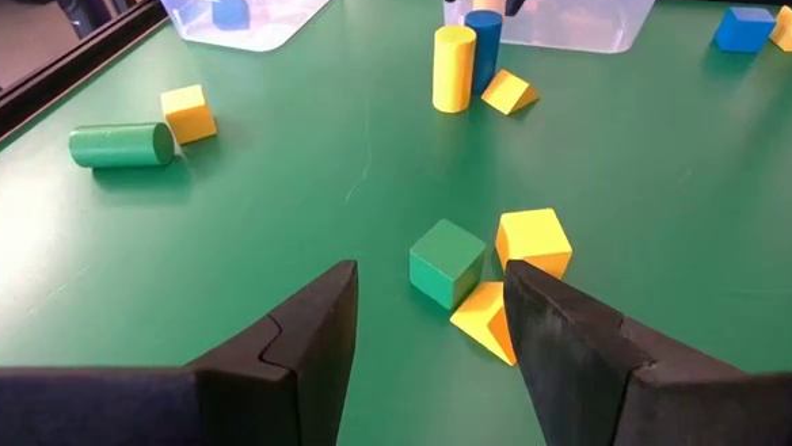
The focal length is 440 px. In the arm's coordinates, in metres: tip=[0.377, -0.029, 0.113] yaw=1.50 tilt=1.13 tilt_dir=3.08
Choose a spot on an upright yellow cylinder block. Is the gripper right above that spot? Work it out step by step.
Upright yellow cylinder block: at (453, 68)
Going straight down, the gripper lands at: (429, 440)
Error right in the picture ≈ 0.030 m
Error up in the picture ≈ 0.238 m
Picture right, in the arm's axes = (cos(yaw), sin(yaw)) = (cos(1.50), sin(1.50)) = (0.071, 0.997)
Picture up, in the arm's axes = (-sin(yaw), cos(yaw)) = (-0.997, 0.071)
Move = error right × picture right + error up × picture up = 0.030 × (0.071, 0.997) + 0.238 × (-0.997, 0.071) = (-0.235, 0.047) m
New position = tip + move = (0.377, -0.029) + (-0.235, 0.047) = (0.142, 0.018) m
Length of the move = √((-0.235)² + 0.047²) = 0.240 m
Lined up (within 0.02 m)? 0.240 ≥ 0.02, so no
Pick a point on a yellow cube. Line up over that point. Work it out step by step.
Yellow cube: at (533, 241)
Going straight down, the gripper lands at: (429, 440)
Error right in the picture ≈ 0.058 m
Error up in the picture ≈ 0.083 m
Picture right, in the arm's axes = (cos(yaw), sin(yaw)) = (cos(1.50), sin(1.50)) = (0.071, 0.997)
Picture up, in the arm's axes = (-sin(yaw), cos(yaw)) = (-0.997, 0.071)
Move = error right × picture right + error up × picture up = 0.058 × (0.071, 0.997) + 0.083 × (-0.997, 0.071) = (-0.079, 0.064) m
New position = tip + move = (0.377, -0.029) + (-0.079, 0.064) = (0.298, 0.035) m
Length of the move = √((-0.079)² + 0.064²) = 0.102 m
Lined up already (within 0.02 m)? 0.102 ≥ 0.02, so no
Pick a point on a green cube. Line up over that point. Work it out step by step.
Green cube: at (446, 262)
Going straight down, the gripper lands at: (429, 440)
Error right in the picture ≈ 0.012 m
Error up in the picture ≈ 0.073 m
Picture right, in the arm's axes = (cos(yaw), sin(yaw)) = (cos(1.50), sin(1.50)) = (0.071, 0.997)
Picture up, in the arm's axes = (-sin(yaw), cos(yaw)) = (-0.997, 0.071)
Move = error right × picture right + error up × picture up = 0.012 × (0.071, 0.997) + 0.073 × (-0.997, 0.071) = (-0.072, 0.017) m
New position = tip + move = (0.377, -0.029) + (-0.072, 0.017) = (0.305, -0.012) m
Length of the move = √((-0.072)² + 0.017²) = 0.074 m
Lined up already (within 0.02 m)? 0.074 ≥ 0.02, so no
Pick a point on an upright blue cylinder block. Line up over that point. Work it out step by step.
Upright blue cylinder block: at (483, 41)
Going straight down, the gripper lands at: (429, 440)
Error right in the picture ≈ 0.055 m
Error up in the picture ≈ 0.262 m
Picture right, in the arm's axes = (cos(yaw), sin(yaw)) = (cos(1.50), sin(1.50)) = (0.071, 0.997)
Picture up, in the arm's axes = (-sin(yaw), cos(yaw)) = (-0.997, 0.071)
Move = error right × picture right + error up × picture up = 0.055 × (0.071, 0.997) + 0.262 × (-0.997, 0.071) = (-0.257, 0.073) m
New position = tip + move = (0.377, -0.029) + (-0.257, 0.073) = (0.120, 0.044) m
Length of the move = √((-0.257)² + 0.073²) = 0.267 m
Lined up already (within 0.02 m)? 0.267 ≥ 0.02, so no
